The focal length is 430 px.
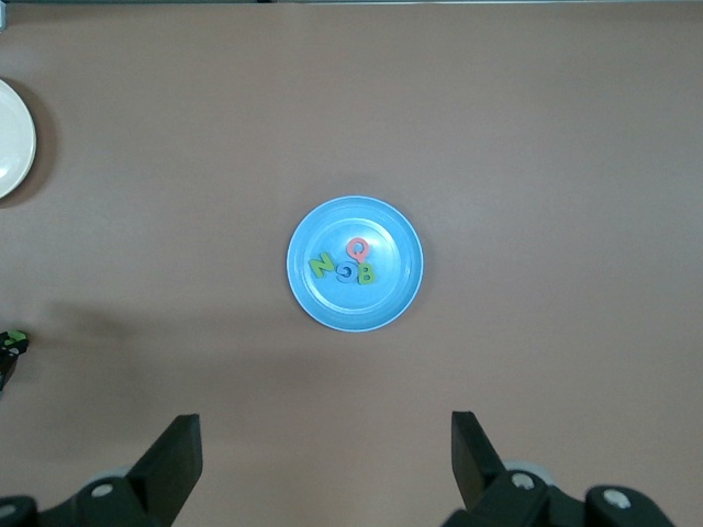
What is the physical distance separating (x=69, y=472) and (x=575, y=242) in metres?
0.851

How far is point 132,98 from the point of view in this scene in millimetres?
636

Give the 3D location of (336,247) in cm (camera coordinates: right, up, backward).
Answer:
(-2.6, 2.6, -63.2)

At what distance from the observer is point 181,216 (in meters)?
0.640

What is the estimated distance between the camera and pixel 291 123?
2.080 feet

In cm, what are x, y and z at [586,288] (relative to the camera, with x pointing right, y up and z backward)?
(34.9, -3.5, -63.7)

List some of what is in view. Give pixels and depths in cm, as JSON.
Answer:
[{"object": "blue plate", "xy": [331, 302], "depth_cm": 63.3}]

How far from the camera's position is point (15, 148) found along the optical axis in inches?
24.52

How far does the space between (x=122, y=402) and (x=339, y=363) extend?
341 millimetres

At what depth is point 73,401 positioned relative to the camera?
2.133 feet

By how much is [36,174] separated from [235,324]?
0.380 m

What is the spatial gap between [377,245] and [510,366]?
10.72 inches

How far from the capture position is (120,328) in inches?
25.46

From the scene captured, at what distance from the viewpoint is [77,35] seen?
634mm

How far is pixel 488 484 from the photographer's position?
0.111 metres
